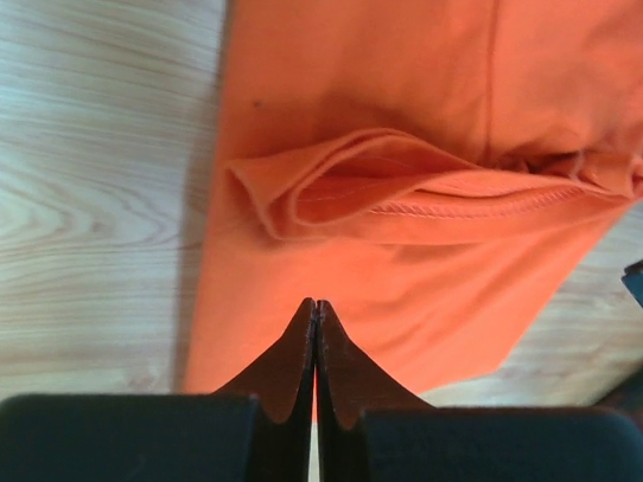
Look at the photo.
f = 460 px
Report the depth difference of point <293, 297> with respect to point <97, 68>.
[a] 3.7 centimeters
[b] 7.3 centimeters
b
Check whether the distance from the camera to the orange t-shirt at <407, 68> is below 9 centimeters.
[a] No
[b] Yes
a
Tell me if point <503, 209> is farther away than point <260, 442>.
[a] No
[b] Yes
b
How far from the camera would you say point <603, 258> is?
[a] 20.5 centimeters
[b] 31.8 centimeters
b
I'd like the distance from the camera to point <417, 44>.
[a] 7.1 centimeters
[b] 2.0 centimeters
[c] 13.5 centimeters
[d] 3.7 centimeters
c
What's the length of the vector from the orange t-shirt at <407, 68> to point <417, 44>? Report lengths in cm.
0.7 centimeters
